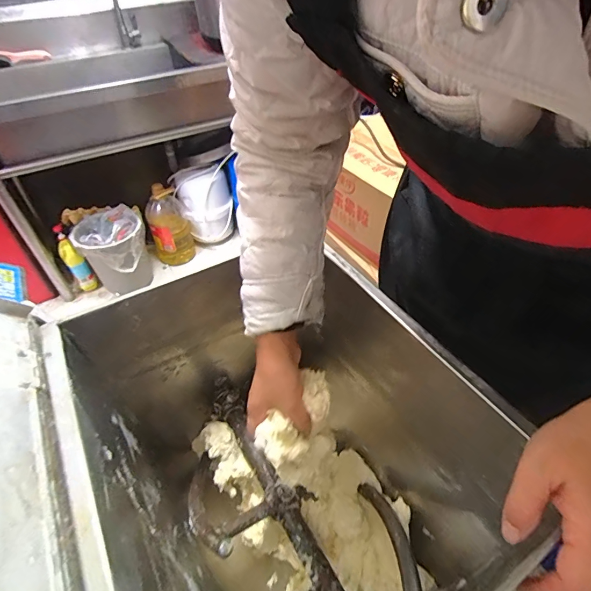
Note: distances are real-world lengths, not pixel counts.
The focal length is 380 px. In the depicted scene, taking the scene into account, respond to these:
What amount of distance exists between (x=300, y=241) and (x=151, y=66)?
1.673 m

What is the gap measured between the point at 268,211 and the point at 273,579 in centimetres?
54.9

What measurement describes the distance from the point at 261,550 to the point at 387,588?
0.178 meters

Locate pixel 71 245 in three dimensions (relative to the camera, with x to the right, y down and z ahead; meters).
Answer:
(-0.889, -0.197, 1.509)

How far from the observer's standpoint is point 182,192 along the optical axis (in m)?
1.679

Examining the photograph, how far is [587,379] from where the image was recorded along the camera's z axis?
0.379 meters

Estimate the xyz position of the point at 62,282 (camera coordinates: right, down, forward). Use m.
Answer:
(-1.026, -0.058, 1.670)

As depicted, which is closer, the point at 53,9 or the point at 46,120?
the point at 46,120

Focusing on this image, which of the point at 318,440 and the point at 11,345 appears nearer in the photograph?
the point at 11,345

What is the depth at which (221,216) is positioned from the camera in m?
1.746

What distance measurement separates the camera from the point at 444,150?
0.190m

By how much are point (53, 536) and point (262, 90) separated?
34.3cm

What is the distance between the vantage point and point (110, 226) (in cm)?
147.6

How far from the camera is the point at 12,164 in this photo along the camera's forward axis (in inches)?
48.45

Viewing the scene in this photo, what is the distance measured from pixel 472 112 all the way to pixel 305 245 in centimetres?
24.2

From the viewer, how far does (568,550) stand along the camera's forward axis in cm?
24.4

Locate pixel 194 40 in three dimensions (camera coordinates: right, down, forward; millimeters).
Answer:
(-378, -959, 1427)

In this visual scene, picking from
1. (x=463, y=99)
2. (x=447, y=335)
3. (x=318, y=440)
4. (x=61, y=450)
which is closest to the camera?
(x=463, y=99)

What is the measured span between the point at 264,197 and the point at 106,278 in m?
1.371

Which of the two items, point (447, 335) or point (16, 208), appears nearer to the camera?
point (447, 335)

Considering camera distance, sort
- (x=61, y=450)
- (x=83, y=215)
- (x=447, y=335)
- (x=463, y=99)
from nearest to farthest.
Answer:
(x=463, y=99), (x=61, y=450), (x=447, y=335), (x=83, y=215)

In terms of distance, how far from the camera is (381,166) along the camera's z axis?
0.908 m

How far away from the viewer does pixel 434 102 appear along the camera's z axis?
0.154 m
